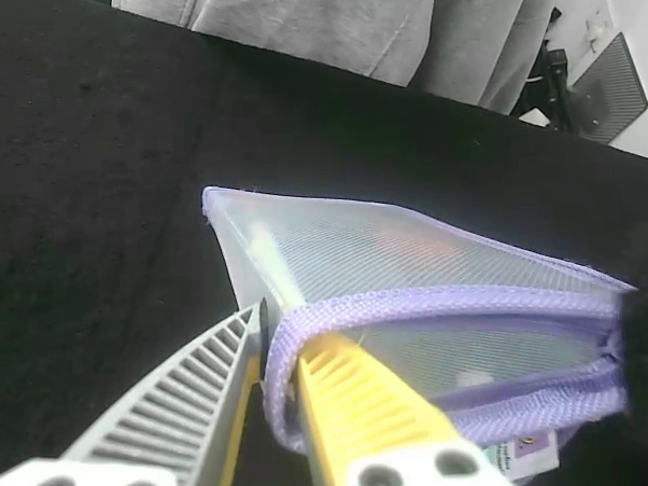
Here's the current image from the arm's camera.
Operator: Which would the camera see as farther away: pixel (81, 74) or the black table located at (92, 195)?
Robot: Pixel (81, 74).
